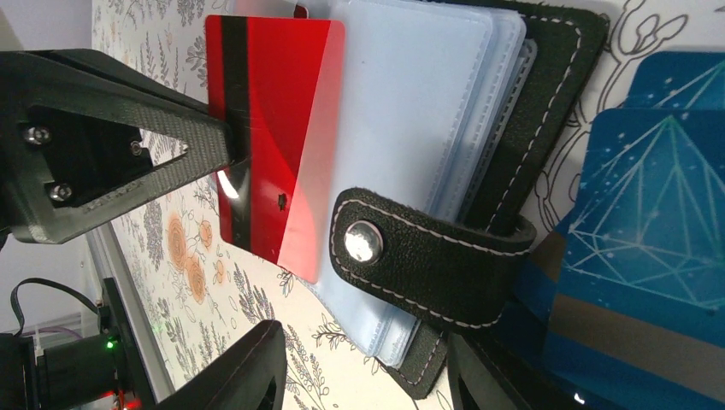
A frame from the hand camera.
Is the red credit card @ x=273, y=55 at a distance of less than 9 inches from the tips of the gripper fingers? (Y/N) Y
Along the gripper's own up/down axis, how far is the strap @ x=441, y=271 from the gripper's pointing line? The vertical component of the strap @ x=441, y=271's offset from the gripper axis, in the wrist image, is 1.2 inches up.
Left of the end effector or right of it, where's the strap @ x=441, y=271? In the photo, the strap @ x=441, y=271 is found to the right of the gripper.
